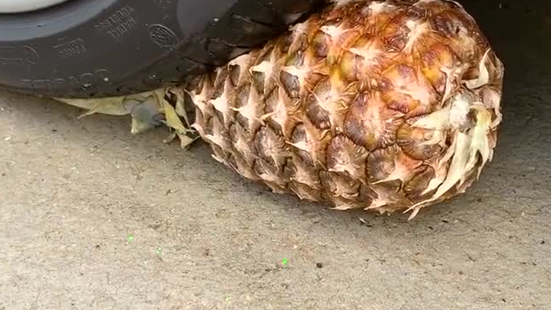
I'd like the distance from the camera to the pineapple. about 55.5 cm
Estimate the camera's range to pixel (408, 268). about 58.9 cm
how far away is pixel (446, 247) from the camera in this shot about 60.1 cm
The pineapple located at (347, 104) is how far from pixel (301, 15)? about 5.3 cm
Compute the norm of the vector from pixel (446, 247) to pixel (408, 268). about 2.6 cm
